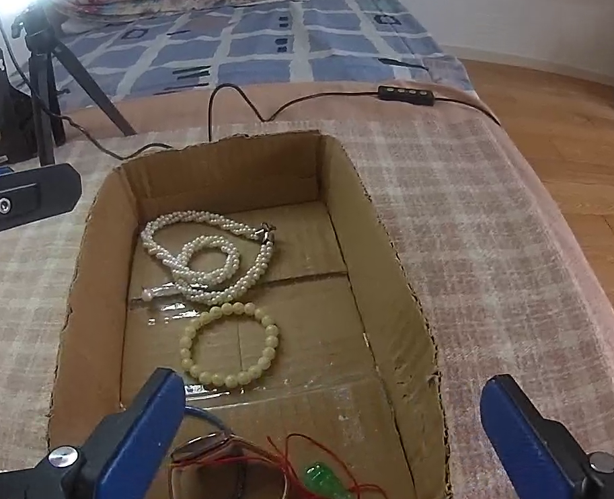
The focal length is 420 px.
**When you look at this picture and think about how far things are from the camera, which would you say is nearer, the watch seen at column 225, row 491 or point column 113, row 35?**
the watch seen at column 225, row 491

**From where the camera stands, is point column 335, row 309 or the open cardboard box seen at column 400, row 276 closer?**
the open cardboard box seen at column 400, row 276

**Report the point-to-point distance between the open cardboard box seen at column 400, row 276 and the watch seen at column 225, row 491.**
142 mm

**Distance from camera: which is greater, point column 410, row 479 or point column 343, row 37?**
point column 343, row 37

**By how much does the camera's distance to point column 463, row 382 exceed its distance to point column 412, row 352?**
29 mm

